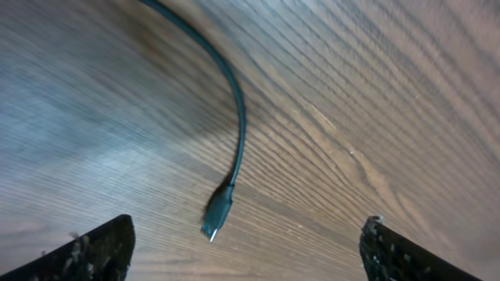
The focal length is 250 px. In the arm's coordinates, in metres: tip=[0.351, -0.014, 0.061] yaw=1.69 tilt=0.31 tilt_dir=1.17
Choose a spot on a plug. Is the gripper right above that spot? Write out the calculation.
Plug: pixel (221, 201)
Spot straight below the gripper: (217, 131)
Gap right in the image ≈ -0.002 m
Gap up in the image ≈ -0.054 m
Image right, in the arm's axes = (cos(yaw), sin(yaw)) = (cos(1.69), sin(1.69)) = (-0.119, 0.993)
Image up, in the arm's axes = (-sin(yaw), cos(yaw)) = (-0.993, -0.119)
Move = gap right · image right + gap up · image up = -0.002 · (-0.119, 0.993) + (-0.054) · (-0.993, -0.119) = (0.054, 0.004) m
Goal = tip + move = (0.351, -0.014) + (0.054, 0.004) = (0.405, -0.010) m
Distance to move = √(0.054² + 0.004²) = 0.054 m
Lined up (within 0.02 m)? 0.054 ≥ 0.02, so no
